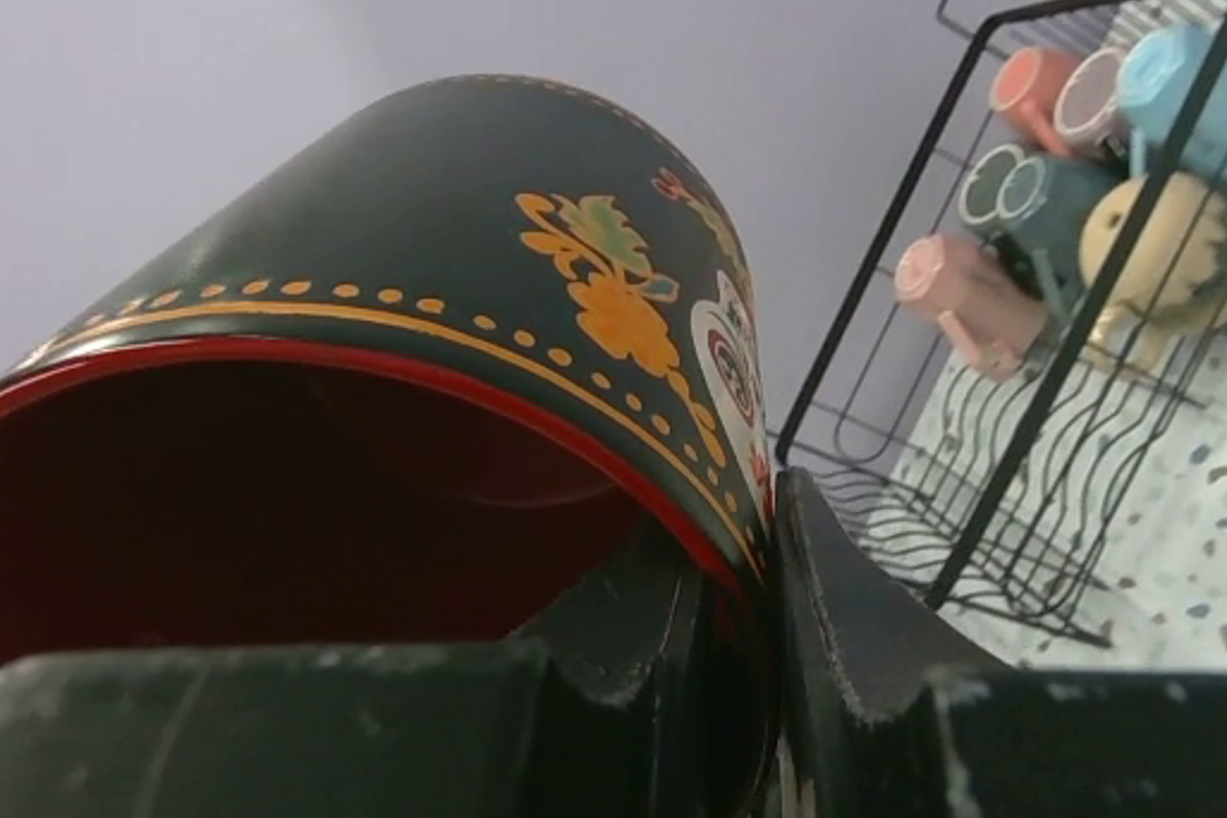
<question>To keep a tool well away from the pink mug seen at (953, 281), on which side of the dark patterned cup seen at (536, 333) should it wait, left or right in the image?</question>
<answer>left</answer>
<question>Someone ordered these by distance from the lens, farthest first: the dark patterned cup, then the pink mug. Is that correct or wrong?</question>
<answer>wrong</answer>
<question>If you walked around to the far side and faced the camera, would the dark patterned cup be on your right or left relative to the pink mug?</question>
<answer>right</answer>
